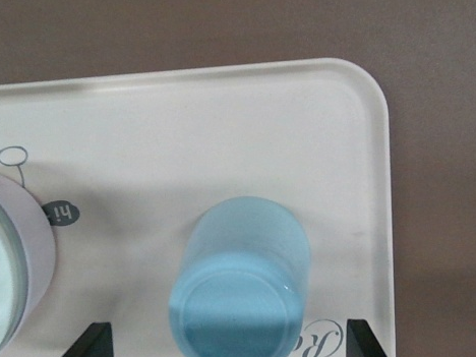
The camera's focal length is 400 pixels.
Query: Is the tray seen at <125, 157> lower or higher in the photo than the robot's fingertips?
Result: higher
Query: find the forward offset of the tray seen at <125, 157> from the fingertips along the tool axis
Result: 7.9 centimetres
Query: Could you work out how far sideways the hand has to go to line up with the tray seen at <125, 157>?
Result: left by 6.8 centimetres
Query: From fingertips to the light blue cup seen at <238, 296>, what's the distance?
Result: 1.9 centimetres
